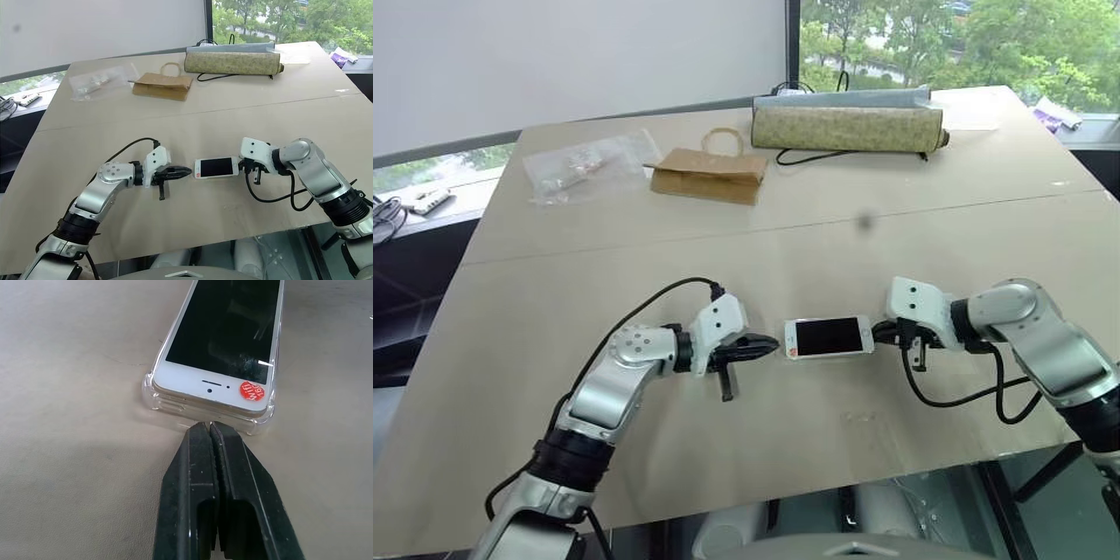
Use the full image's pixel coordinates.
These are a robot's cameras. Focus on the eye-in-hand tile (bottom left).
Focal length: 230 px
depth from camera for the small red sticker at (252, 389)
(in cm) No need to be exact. 11 cm.
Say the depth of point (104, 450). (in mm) 99 mm.
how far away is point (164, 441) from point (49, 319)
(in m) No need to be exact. 0.10 m.
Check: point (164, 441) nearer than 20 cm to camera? Yes.
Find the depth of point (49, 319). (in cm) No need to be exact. 13 cm.
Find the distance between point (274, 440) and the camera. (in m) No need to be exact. 0.11 m.
